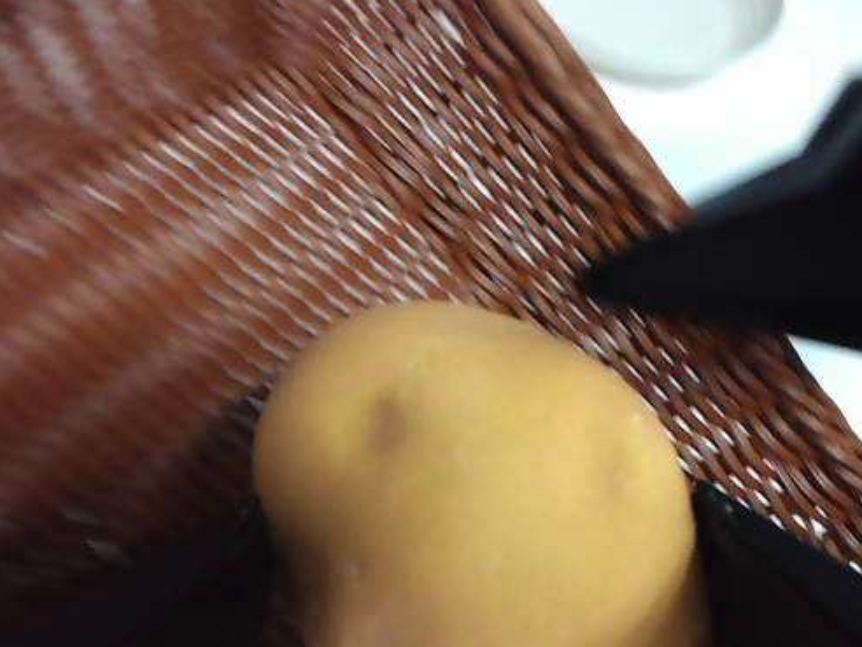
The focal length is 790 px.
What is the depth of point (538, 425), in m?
0.103
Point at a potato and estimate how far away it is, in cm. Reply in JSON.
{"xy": [475, 493], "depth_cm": 9.8}
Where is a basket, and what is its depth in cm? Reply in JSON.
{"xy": [202, 142], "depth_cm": 21.8}
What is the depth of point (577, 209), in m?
0.210
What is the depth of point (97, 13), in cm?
18.1
